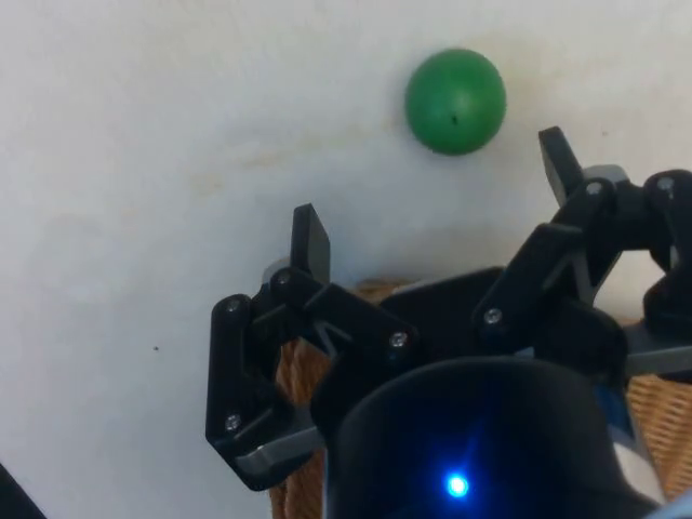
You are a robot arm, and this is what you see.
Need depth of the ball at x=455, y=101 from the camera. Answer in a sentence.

Along the camera's viewing axis, the ball at x=455, y=101 is 26.6 cm out.

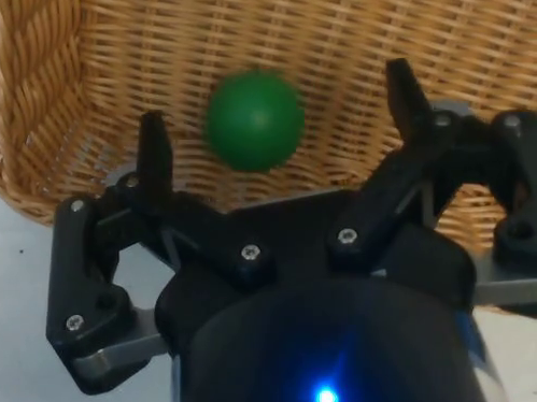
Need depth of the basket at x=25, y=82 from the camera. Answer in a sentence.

Along the camera's viewing axis, the basket at x=25, y=82 is 26.8 cm out.

